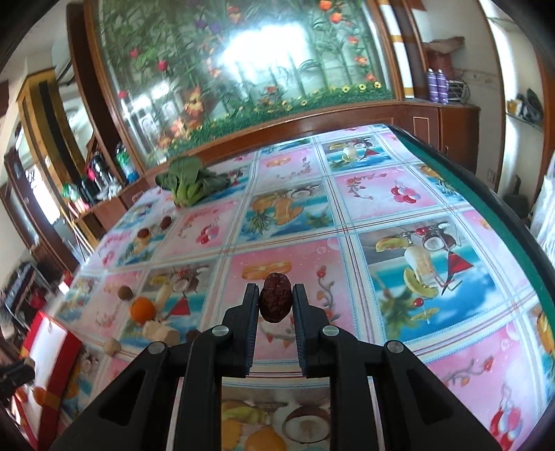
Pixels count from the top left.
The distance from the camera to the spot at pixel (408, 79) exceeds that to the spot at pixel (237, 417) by 79.5 cm.
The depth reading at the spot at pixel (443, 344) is 10.4 cm.
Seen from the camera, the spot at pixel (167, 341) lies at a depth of 15.9 cm.
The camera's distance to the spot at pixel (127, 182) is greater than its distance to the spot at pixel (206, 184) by 89.1 cm.
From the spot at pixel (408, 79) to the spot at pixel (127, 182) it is 209.6 cm.
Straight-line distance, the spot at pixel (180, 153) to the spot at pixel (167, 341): 135.6 cm.
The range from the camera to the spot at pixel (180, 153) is 123.8 cm.
